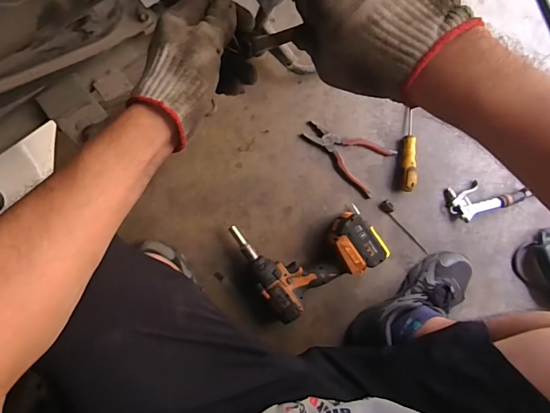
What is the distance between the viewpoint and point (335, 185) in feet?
2.601

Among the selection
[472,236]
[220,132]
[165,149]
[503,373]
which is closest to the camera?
[165,149]

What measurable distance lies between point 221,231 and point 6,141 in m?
0.384

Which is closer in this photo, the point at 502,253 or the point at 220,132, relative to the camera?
the point at 220,132

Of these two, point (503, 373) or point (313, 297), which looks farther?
point (313, 297)

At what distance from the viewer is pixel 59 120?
1.686 feet

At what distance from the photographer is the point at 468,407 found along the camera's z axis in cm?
42.7

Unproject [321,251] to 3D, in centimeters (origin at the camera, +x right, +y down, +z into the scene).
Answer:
(9.6, 9.4, 78.9)

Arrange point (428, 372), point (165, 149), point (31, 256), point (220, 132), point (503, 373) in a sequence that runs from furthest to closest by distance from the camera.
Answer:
point (220, 132) → point (428, 372) → point (503, 373) → point (165, 149) → point (31, 256)

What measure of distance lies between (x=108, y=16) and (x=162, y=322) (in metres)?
0.338

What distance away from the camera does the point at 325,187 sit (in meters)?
0.791

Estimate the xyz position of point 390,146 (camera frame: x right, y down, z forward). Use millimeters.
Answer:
(247, -128, 807)

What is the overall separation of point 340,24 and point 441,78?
0.242ft

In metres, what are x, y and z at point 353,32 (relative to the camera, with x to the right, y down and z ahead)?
(0.051, -0.114, 0.247)

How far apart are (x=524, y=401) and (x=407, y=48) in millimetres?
386

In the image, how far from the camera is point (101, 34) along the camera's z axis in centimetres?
43.0

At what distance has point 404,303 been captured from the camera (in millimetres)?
724

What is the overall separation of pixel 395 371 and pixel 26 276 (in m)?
0.458

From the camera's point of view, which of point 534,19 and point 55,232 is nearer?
point 55,232

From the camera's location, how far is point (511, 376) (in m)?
0.412

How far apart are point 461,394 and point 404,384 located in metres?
0.072

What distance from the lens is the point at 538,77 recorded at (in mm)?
223

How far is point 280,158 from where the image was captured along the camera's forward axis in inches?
30.57
